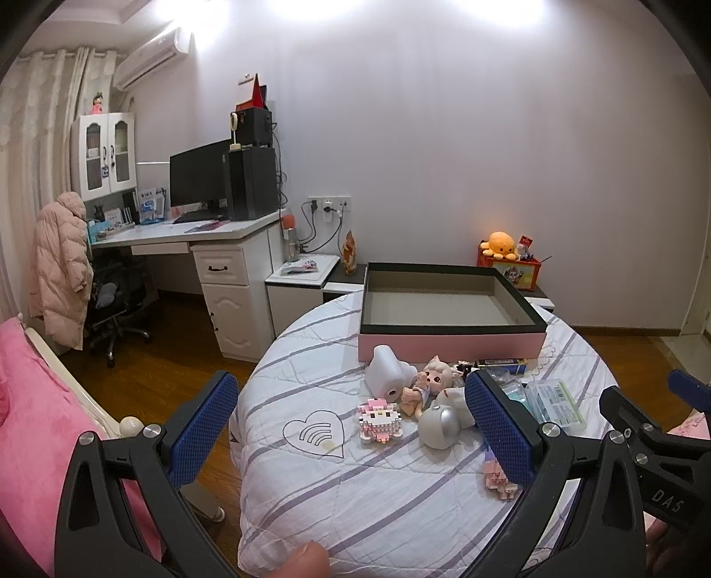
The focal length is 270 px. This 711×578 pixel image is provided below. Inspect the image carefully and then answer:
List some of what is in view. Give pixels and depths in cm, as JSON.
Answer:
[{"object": "silver ball", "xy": [438, 427], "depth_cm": 22.6}, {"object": "white rounded toy", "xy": [388, 376], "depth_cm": 29.0}, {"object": "small doll", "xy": [433, 383], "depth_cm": 29.2}]

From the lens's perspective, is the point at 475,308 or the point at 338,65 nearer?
the point at 475,308

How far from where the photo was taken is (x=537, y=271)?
3.942ft

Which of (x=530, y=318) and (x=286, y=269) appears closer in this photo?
(x=530, y=318)

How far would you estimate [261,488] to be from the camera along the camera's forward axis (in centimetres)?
20.3

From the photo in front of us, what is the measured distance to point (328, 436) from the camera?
0.257m

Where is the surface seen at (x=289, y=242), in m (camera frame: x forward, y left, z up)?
(1.502, 0.333, 0.281)

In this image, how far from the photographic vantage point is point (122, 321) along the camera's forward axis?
1.462 metres

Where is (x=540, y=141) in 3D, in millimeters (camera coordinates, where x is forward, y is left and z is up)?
(1084, -1084, 854)

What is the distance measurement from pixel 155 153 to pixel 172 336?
143.6cm

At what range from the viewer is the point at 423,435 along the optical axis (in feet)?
0.773

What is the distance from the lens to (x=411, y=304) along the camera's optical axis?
1.671ft

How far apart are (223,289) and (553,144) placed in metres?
1.977

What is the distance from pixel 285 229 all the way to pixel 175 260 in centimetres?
118.2

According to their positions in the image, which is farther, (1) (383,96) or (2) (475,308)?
(1) (383,96)

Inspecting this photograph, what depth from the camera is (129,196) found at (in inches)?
66.52

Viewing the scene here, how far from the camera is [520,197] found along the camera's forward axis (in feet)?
4.140

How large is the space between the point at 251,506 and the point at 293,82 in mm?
1763
